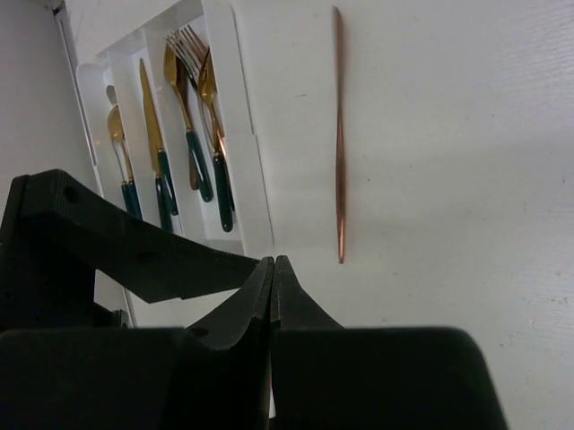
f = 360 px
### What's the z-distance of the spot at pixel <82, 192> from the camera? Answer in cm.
14.4 centimeters

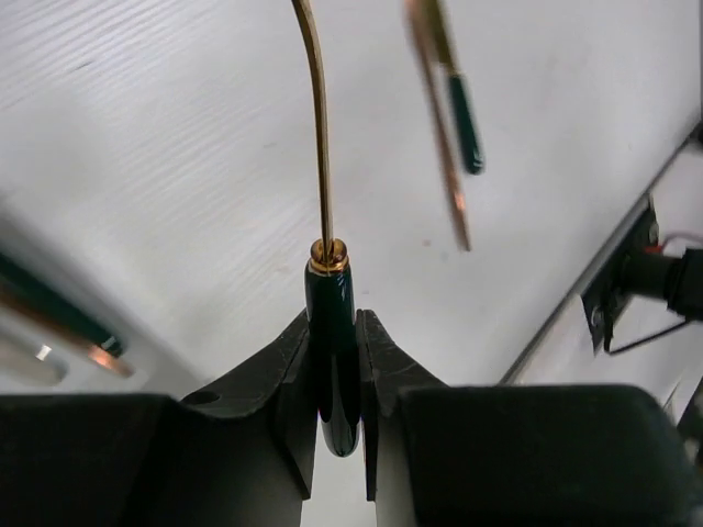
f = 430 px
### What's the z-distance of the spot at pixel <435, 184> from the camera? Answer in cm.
34.5 centimeters

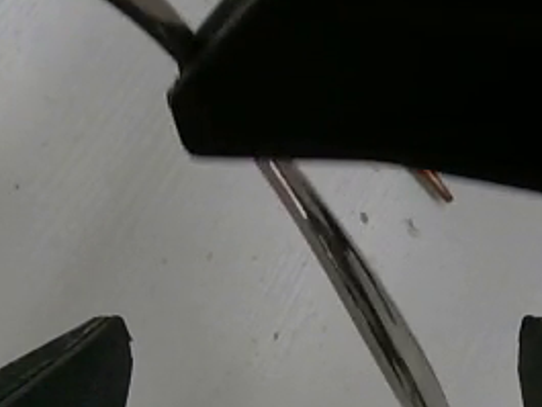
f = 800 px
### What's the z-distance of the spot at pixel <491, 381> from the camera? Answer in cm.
41.2 centimeters

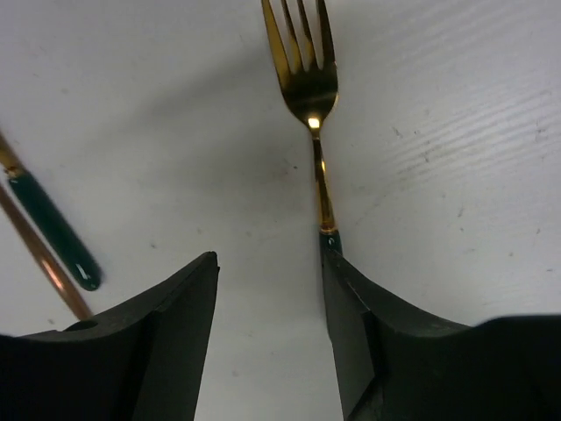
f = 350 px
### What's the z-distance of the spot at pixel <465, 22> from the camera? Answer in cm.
12.4 centimeters

